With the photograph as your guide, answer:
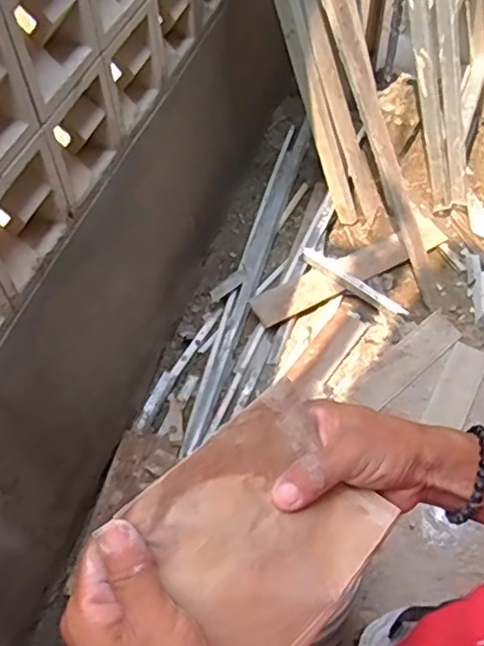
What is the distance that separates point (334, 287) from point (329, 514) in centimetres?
128.8

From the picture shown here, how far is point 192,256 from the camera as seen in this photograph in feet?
5.699

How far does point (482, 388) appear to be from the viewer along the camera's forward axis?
1514 millimetres

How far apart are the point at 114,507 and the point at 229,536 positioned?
111.7 cm

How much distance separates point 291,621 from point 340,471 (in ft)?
0.289

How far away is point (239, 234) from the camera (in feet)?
6.010

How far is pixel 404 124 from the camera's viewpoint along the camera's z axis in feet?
6.849

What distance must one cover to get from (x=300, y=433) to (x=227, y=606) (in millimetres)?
107

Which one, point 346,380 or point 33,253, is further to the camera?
point 346,380

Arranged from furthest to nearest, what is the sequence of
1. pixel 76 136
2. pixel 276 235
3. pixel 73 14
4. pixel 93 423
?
pixel 276 235 → pixel 93 423 → pixel 76 136 → pixel 73 14

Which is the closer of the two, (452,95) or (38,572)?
(38,572)

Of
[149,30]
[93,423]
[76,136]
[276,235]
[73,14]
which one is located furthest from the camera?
[276,235]

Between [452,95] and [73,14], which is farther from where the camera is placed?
[452,95]

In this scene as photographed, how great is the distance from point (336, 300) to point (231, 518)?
1.325 m

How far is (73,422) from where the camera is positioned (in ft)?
4.066

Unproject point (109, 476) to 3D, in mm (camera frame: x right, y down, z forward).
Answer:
(-288, 339, 1439)

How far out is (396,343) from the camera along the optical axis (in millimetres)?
1581

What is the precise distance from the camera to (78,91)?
1.041 metres

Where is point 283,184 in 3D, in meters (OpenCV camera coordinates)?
(0.125, -0.412, 1.925)

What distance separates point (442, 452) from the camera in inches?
15.75

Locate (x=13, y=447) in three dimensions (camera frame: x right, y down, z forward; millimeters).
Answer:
(-363, 201, 1063)

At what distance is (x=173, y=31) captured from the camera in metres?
1.351

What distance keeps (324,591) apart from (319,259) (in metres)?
1.361
